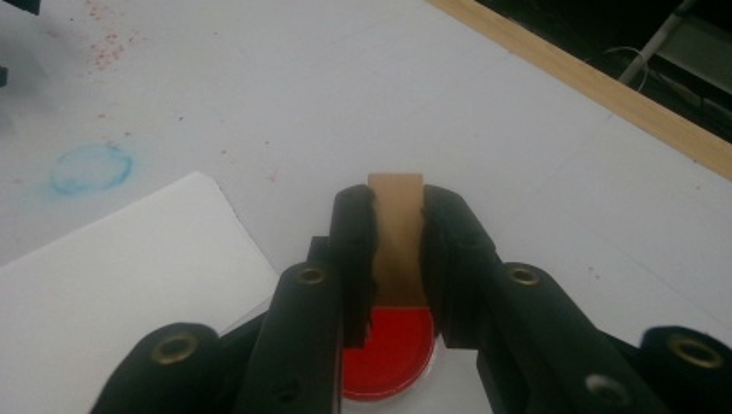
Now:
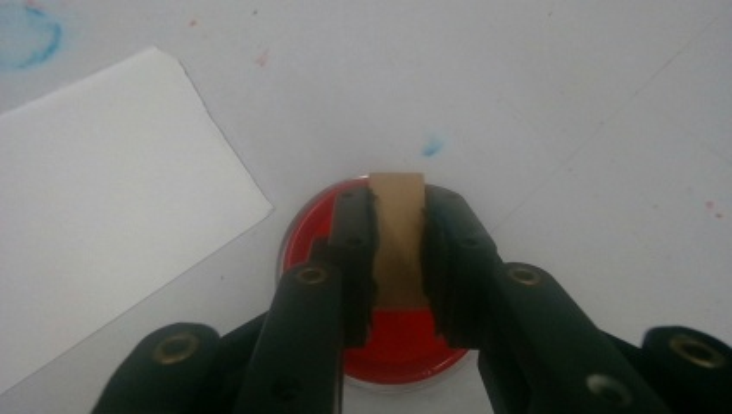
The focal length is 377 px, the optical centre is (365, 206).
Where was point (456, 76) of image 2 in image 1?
hidden
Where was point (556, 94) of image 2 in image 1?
[482, 193]
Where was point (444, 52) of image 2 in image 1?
[402, 167]
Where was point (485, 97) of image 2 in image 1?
hidden
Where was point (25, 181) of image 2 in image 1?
[110, 270]
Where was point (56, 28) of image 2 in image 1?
[128, 159]
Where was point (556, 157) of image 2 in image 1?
hidden
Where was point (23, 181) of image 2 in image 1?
[109, 270]
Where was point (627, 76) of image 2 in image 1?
[532, 179]
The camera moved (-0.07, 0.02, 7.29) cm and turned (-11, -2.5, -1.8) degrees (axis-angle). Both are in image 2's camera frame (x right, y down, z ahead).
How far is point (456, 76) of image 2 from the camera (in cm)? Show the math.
Same point in image 1: hidden, so can't triangulate
Estimated depth ≈ 19.6 cm
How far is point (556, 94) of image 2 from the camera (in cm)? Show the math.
Same point in image 1: (482, 193)
Lens distortion: small
Without the rotation = (482, 193) rotated by (11, 2.5, 1.8) degrees = (505, 123)
Disparity in x = 505 - 556 = -51 px
Pixels from centre = 505 - 365 = 140 px
Depth = (focal length * move right - pixels from centre * move ahead) / disparity = (377 * (-0.07) - 140 * 7.29) / (-51) = (-26.39 - 1020.6) / (-51) = -1046.99 / (-51) = 20.5 cm
